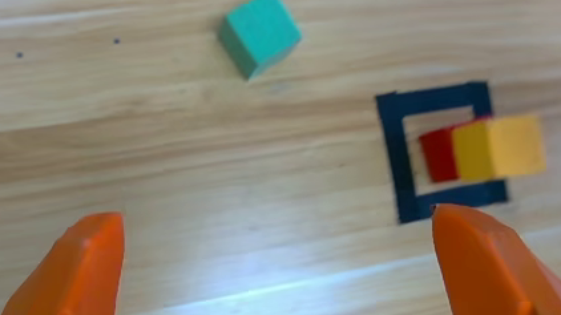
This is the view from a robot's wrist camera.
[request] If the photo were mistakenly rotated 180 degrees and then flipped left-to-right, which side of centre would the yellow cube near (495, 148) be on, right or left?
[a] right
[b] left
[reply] a
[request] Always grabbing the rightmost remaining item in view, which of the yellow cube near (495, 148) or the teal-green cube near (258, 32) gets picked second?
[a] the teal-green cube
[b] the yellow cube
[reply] a
